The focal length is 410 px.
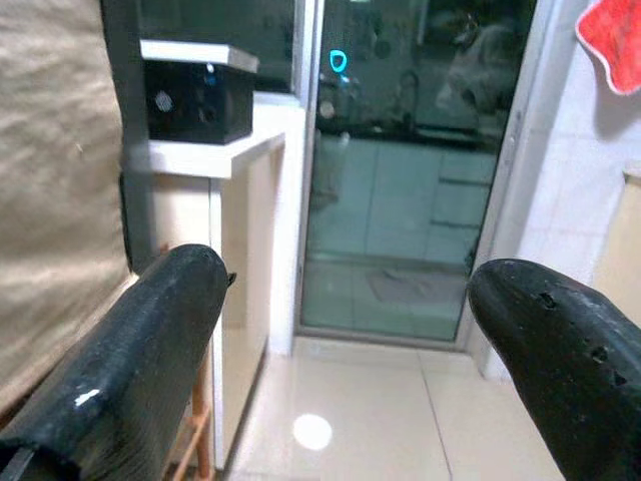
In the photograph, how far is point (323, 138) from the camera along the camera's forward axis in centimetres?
115.2

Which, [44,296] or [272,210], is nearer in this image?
[44,296]

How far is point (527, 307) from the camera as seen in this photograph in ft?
0.258

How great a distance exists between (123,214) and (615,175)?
1073 mm

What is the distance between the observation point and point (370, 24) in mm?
1037

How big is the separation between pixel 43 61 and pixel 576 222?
112.2 cm

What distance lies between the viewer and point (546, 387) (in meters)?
0.075

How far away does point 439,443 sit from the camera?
994 mm

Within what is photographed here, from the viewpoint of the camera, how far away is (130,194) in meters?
0.462

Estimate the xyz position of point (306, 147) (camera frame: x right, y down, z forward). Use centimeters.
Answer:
(-3.2, -23.3, 110.6)

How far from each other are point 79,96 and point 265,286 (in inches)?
32.09

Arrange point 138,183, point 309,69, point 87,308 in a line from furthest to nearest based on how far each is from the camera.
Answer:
1. point 309,69
2. point 138,183
3. point 87,308

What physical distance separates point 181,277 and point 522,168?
1.139 m

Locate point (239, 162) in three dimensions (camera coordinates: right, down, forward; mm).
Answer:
(-132, -118, 679)

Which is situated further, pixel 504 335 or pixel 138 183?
pixel 138 183

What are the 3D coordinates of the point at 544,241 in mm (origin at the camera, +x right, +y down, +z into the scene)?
(586, 20, 1044)

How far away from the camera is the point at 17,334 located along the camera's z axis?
307 mm

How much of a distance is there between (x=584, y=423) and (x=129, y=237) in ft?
1.564

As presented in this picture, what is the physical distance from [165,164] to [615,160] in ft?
3.288

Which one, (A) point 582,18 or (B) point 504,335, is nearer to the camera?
(B) point 504,335

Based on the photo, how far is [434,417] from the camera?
3.508 feet

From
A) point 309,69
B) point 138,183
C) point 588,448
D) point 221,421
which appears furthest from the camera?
point 309,69

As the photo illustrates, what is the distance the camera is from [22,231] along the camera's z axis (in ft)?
1.007
